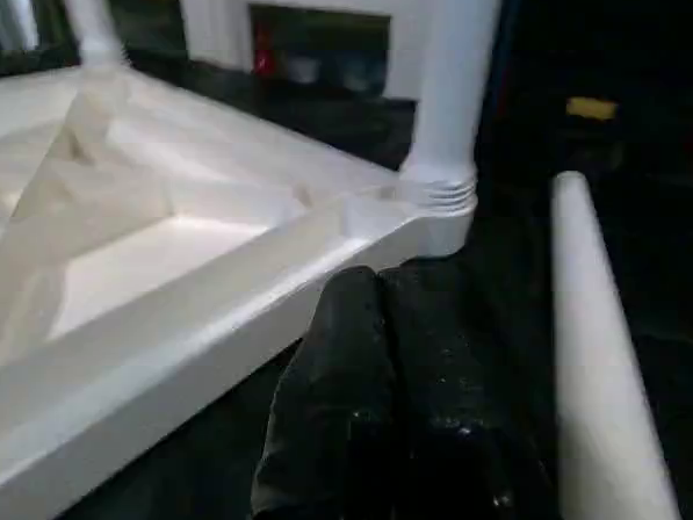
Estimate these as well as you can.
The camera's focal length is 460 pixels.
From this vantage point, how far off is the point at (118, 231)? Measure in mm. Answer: 297
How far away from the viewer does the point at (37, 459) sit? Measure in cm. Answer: 14.8
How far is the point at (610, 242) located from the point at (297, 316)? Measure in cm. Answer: 22.8
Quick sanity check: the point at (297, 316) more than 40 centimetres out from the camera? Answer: no
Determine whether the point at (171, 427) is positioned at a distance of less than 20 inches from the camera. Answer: yes
